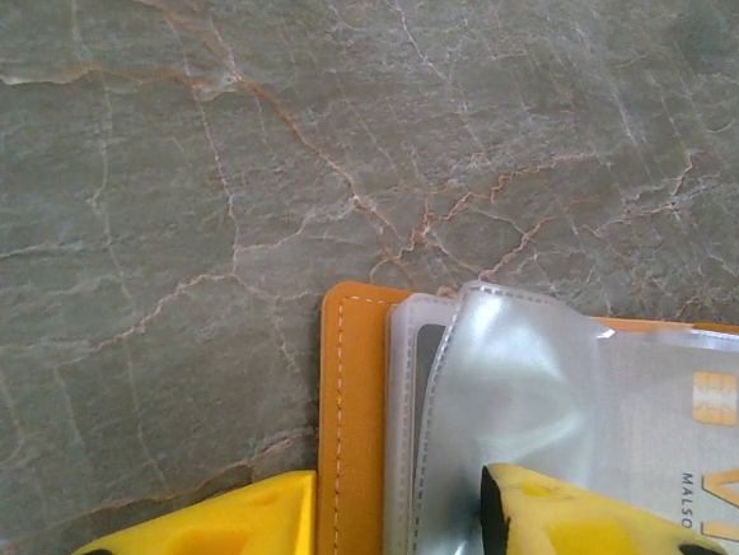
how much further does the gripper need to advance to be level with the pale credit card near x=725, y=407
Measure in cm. 1.9
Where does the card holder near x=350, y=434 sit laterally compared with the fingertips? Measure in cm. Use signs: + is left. 1.1
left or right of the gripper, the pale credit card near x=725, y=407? right
